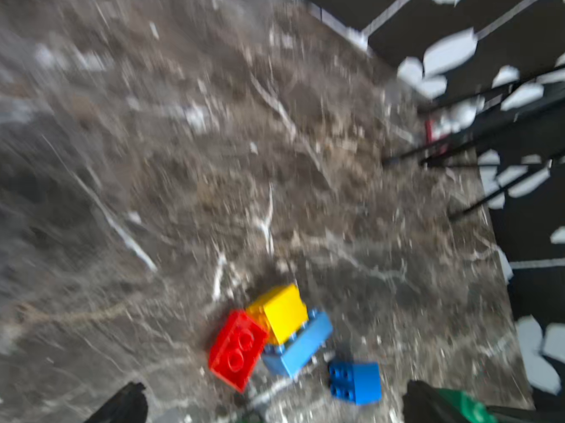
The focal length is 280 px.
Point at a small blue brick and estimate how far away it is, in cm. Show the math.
Location: (284, 359)
Endpoints: (268, 370), (330, 322)
Span in the image = sqrt((330 - 268)^2 + (370 - 322)^2) = 78 px
Actual span: about 6.9 cm
Depth = focal length * actual span / span in the image = 280 * 6.9 / 78 = 24.8 cm
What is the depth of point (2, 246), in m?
0.17
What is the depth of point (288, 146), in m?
0.34
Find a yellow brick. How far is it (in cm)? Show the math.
Location: (279, 311)
Endpoints: (262, 327), (300, 298)
Span in the image = sqrt((300 - 262)^2 + (327 - 298)^2) = 48 px
Actual span: about 4.1 cm
Depth = focal length * actual span / span in the image = 280 * 4.1 / 48 = 23.9 cm
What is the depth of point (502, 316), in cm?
57.5
